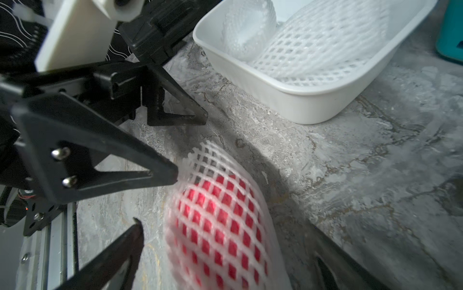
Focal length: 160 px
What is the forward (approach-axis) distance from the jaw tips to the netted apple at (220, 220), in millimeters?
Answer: 8 mm
